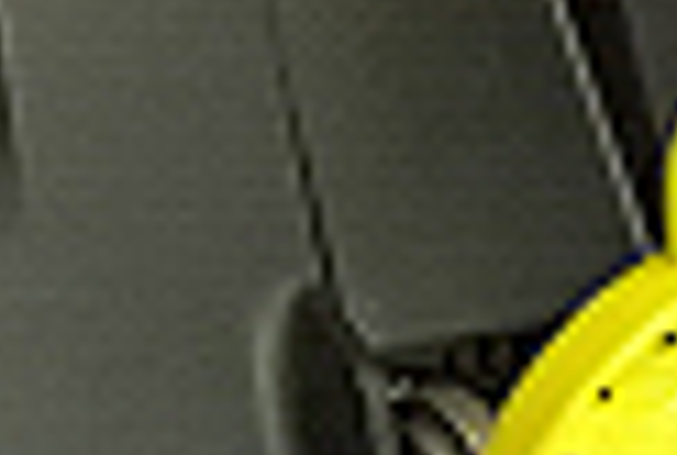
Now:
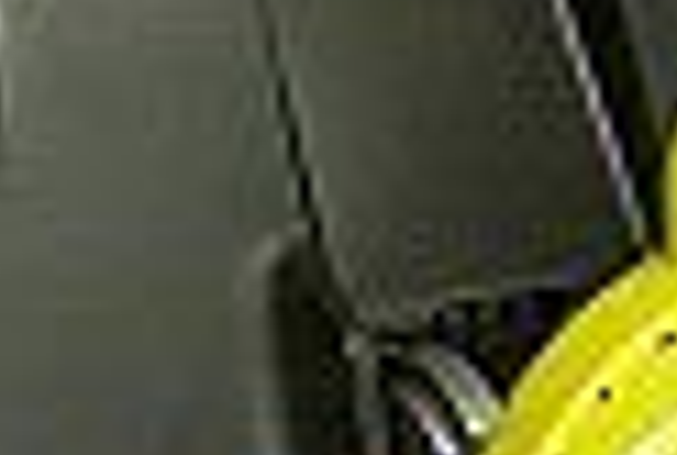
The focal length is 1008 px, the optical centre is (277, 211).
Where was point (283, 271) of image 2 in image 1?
[296, 313]
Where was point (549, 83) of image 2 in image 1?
[560, 118]
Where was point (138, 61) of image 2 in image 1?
[153, 102]
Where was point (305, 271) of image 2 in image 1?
[316, 308]
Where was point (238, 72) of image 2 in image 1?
[252, 113]
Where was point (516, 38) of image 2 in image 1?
[526, 76]
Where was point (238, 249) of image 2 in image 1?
[252, 291]
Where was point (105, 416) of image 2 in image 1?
out of view
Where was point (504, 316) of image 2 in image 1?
[515, 355]
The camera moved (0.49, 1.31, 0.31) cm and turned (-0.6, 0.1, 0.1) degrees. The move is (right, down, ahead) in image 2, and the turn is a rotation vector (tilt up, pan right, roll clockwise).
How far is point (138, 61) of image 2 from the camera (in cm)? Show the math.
In image 1: (153, 102)
Lens distortion: small
Without the rotation = (153, 102) rotated by (0.6, -0.1, -0.1) degrees = (151, 92)
Parallax in y = 92 - 61 = 31 px
Pixels from centre = 92 - 211 = -119 px
Depth = (focal length * move down - pixels from centre * move ahead) / parallax = (1008 * 1.31 - (-119) * 0.31) / 31 = (1320.48 - (-36.89)) / 31 = 1357.37 / 31 = 43.8 cm
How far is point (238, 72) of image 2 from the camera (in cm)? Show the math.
In image 1: (252, 113)
Lens distortion: small
Without the rotation = (252, 113) rotated by (0.6, -0.1, -0.1) degrees = (250, 102)
Parallax in y = 102 - 72 = 30 px
Pixels from centre = 102 - 211 = -109 px
Depth = (focal length * move down - pixels from centre * move ahead) / parallax = (1008 * 1.31 - (-109) * 0.31) / 30 = (1320.48 - (-33.79)) / 30 = 1354.27 / 30 = 45.1 cm
